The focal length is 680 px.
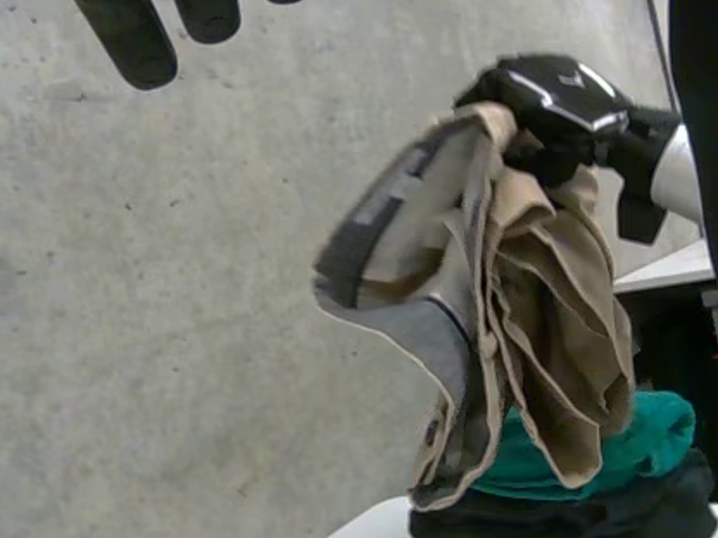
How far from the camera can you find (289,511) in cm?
84.8

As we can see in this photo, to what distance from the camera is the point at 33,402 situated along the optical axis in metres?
0.646

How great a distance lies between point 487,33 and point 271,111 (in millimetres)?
717

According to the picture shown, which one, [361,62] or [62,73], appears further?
[361,62]

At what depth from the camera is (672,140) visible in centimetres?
41.5

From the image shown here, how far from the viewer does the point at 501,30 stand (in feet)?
4.903

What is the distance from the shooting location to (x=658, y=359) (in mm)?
1818

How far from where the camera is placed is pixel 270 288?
87.7cm

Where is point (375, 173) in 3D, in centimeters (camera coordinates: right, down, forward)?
(2.7, -15.3, 107.5)

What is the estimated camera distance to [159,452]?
73.1 cm

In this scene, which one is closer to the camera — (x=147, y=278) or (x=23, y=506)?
(x=23, y=506)

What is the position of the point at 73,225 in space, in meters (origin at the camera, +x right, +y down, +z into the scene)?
(-0.284, -0.045, 0.699)

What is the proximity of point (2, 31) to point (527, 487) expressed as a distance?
0.649 metres

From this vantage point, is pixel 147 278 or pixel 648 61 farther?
pixel 648 61

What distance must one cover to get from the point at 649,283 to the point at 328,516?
113.3cm

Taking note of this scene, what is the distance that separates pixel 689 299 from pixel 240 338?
141.1cm

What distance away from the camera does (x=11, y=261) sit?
25.57 inches

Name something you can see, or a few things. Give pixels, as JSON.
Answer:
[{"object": "beige garment", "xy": [553, 323]}]
